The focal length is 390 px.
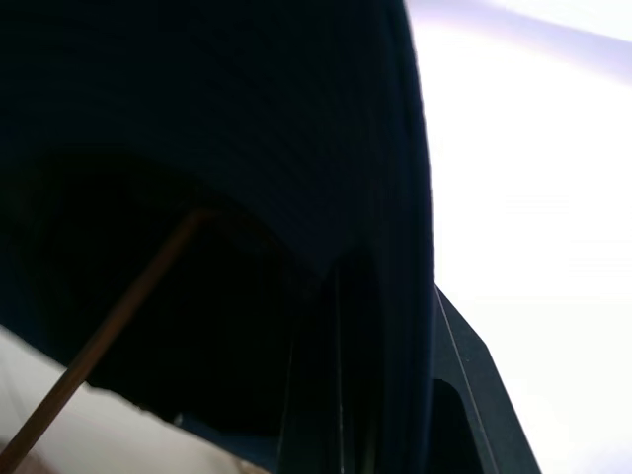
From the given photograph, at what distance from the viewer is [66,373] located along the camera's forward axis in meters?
0.177

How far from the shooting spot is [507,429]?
60 mm

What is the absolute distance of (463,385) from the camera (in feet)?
0.206

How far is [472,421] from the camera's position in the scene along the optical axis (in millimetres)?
59

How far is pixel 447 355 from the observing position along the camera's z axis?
66 mm

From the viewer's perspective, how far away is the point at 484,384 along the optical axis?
64 millimetres

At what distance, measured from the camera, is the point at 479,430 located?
0.192 ft
